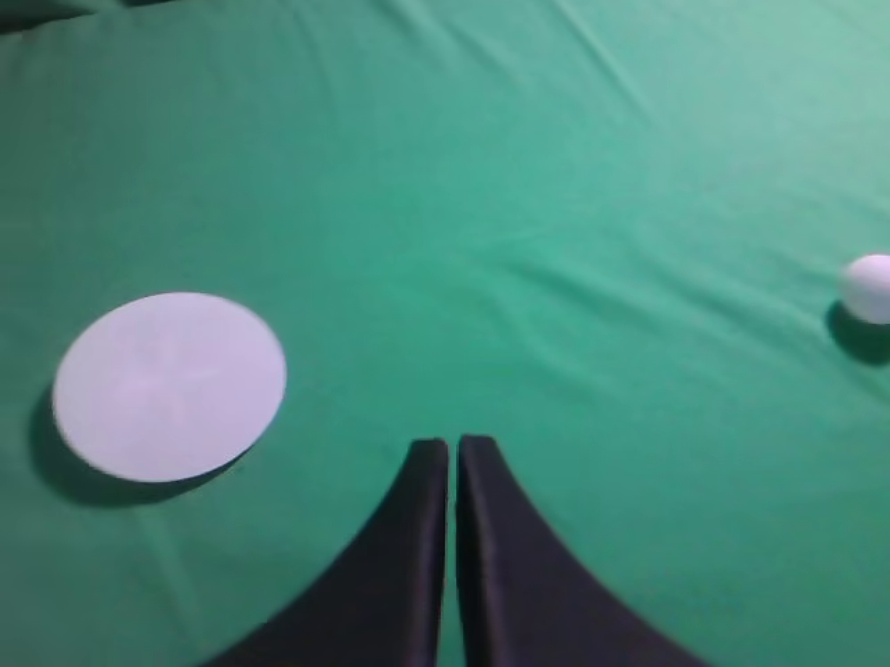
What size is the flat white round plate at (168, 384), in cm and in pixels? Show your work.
Physical span ≈ 12.2 cm
Edge pixels: (53, 386), (285, 386)
Span in the image = 285 - 53 = 232 px
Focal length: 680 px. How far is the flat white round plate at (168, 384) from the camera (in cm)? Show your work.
Depth = focal length * physical span / span in the image = 680 * 12.2 / 232 = 35.8 cm
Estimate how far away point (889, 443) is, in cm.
36.1
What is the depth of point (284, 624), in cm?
6.6
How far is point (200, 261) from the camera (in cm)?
44.1
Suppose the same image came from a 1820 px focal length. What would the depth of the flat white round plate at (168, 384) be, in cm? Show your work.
Depth = focal length * physical span / span in the image = 1820 * 12.2 / 232 = 95.7 cm
